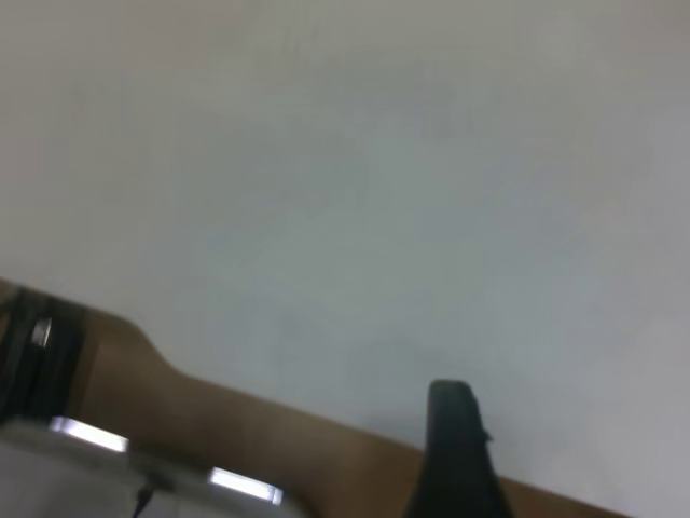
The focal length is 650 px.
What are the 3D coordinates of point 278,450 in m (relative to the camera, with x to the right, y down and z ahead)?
(-0.042, 0.130, 0.459)

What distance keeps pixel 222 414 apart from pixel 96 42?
295 millimetres

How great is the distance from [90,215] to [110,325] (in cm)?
8.2

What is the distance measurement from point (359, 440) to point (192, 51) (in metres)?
0.314

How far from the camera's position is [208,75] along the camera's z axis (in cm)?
49.9

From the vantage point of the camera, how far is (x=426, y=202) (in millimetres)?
484

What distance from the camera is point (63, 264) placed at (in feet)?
1.560

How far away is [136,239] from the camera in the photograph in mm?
479

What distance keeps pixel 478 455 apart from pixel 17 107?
49.6 centimetres

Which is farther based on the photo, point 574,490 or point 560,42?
point 560,42

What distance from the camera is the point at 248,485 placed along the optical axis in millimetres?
456

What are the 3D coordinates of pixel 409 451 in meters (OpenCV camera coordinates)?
(0.048, 0.130, 0.455)

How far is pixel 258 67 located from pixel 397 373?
25.2 cm

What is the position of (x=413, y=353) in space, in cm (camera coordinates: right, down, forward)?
(5.3, 6.3, 46.6)

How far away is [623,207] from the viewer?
0.484 m

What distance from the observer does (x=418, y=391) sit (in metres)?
0.461

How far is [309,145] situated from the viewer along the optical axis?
0.491m

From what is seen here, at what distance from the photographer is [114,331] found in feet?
1.544
